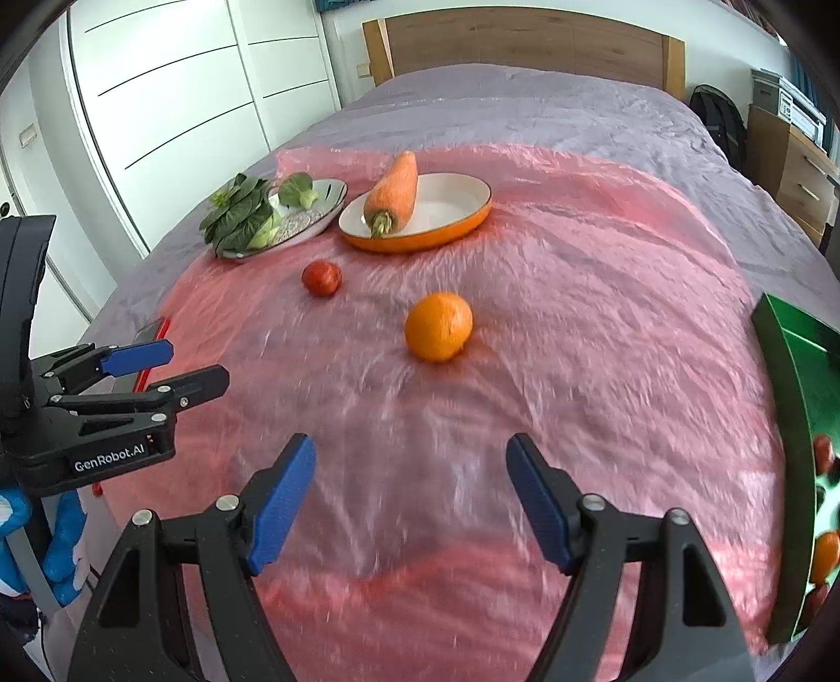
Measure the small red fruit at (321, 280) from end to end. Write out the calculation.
Physical size ≈ 3.0 cm
Edges: (318, 296), (325, 261)
Size in pixels = √((325 − 318)² + (296 − 261)²) = 36 px
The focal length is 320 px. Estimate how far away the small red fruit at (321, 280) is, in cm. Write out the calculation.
Depth = focal length × physical size / size in pixels = 320 × 3.0 / 36 = 26.7 cm
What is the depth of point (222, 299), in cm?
28.1
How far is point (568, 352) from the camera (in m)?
0.178
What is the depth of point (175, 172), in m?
0.730
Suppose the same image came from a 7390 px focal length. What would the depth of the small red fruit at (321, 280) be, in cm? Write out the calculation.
Depth = focal length × physical size / size in pixels = 7390 × 3.0 / 36 = 615.8 cm
